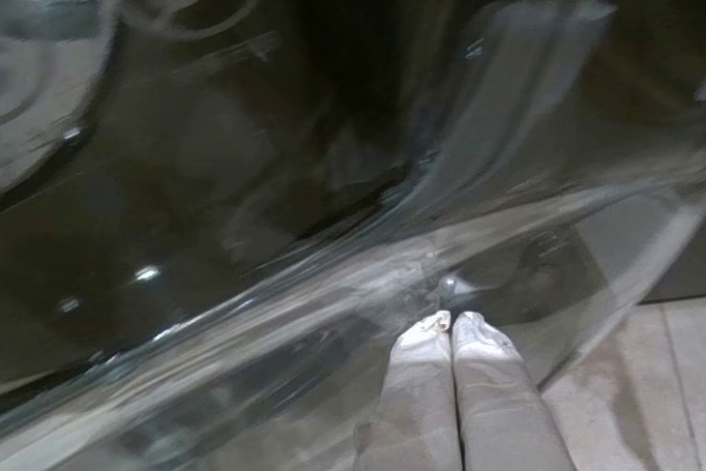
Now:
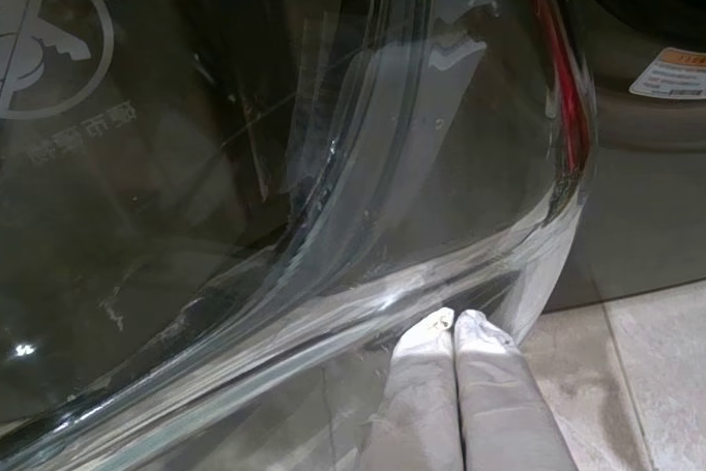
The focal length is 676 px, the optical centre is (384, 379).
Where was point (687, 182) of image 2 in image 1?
out of view
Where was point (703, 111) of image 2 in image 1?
out of view
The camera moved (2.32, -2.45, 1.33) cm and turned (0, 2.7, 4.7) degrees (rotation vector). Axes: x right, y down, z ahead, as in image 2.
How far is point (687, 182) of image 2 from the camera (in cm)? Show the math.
Match in image 1: out of view, so can't triangulate
Depth ≈ 57.3 cm
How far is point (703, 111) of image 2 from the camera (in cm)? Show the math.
Match in image 1: out of view, so can't triangulate
Depth ≈ 51.9 cm
